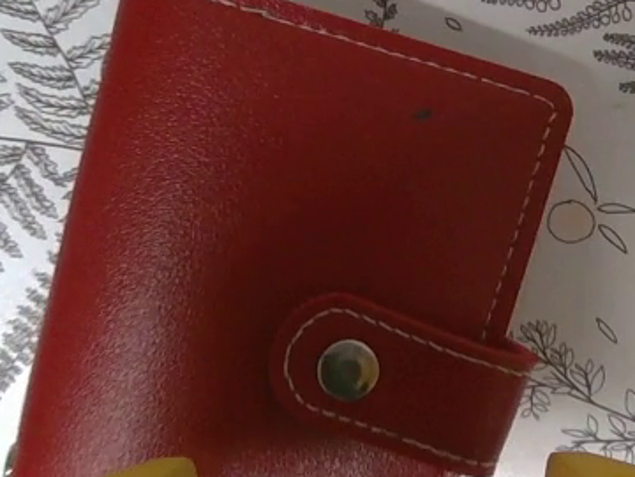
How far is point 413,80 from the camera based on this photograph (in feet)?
0.349

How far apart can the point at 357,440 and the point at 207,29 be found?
0.069 metres

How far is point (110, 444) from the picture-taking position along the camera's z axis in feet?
0.380

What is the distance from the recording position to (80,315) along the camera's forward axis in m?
0.115

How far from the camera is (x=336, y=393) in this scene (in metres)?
0.109

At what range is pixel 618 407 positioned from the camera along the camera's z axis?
0.412 ft

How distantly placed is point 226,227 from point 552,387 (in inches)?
2.65

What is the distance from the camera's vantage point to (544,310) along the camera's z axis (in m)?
0.124

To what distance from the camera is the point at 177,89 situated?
107mm

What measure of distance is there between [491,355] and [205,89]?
2.40 inches

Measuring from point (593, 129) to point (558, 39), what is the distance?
17mm

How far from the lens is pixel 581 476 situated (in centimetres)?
7.9

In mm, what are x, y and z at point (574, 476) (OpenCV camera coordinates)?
(31, 28, 80)

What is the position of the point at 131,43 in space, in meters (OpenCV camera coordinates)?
(-0.029, -0.030, 0.108)

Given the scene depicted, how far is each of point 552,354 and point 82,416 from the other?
0.272 ft

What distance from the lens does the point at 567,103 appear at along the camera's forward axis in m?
0.108

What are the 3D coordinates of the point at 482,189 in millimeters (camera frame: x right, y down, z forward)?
(27, -8, 109)

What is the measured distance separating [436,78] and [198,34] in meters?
0.037

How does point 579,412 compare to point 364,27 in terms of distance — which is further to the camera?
point 579,412
